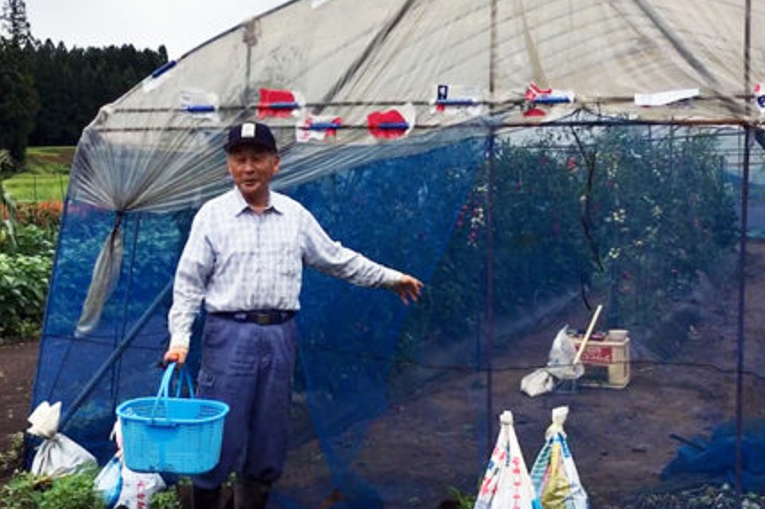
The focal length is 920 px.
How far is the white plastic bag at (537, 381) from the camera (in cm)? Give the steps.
Edges: (519, 384), (555, 384)
True size ≈ 19.2 cm
Size in the image = 555 - 519 = 36 px
Depth = focal length · true size / size in the image = 920 · 19.2 / 36 = 490.7 cm
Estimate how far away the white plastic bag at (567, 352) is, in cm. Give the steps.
Edges: (561, 328), (575, 379)
True size ≈ 28.4 cm
Size in the image = √((575 - 561)² + (379 - 328)²) = 53 px
Depth = focal length · true size / size in the image = 920 · 28.4 / 53 = 493.0 cm
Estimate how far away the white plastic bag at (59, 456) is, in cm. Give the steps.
Edges: (30, 471), (95, 458)
True size ≈ 35.5 cm
Size in the image = √((95 - 30)² + (471 - 458)²) = 66 px
Depth = focal length · true size / size in the image = 920 · 35.5 / 66 = 494.8 cm
